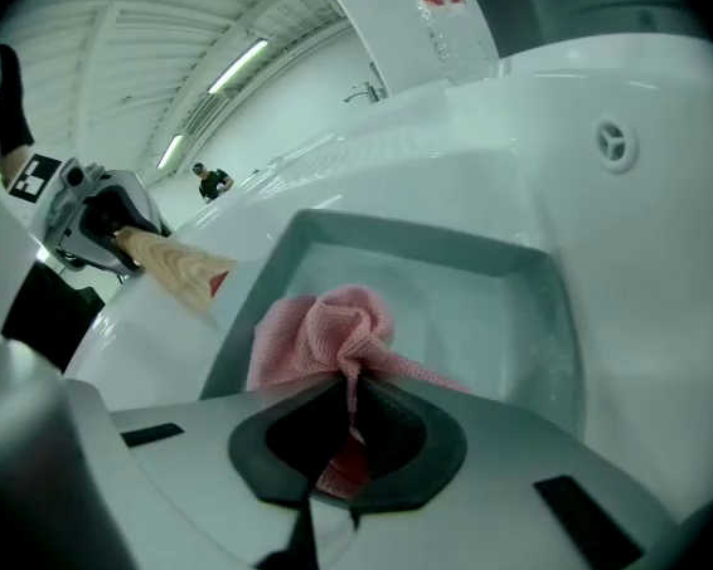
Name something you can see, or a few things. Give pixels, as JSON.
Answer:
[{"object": "pink mesh scrubber", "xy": [324, 329]}]

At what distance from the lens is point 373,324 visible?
0.112 m

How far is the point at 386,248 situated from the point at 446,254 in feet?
0.157

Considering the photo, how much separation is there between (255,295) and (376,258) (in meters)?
0.095

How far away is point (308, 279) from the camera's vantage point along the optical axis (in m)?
0.146

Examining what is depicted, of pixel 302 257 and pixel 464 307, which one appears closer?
pixel 464 307

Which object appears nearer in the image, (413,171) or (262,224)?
(413,171)

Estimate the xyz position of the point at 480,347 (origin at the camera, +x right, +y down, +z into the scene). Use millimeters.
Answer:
(81, 42, 109)

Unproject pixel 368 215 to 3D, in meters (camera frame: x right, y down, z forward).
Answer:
(0.009, -0.050, 0.131)

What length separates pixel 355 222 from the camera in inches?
5.42

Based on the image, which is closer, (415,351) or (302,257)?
(415,351)

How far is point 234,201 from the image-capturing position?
0.197 meters

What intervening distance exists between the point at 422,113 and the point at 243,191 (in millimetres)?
296

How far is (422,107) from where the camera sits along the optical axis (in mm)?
222

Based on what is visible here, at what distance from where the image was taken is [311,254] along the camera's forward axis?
0.515 feet

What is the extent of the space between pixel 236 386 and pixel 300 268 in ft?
0.318

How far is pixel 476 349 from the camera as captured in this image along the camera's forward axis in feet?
0.360

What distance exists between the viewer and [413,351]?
117 millimetres
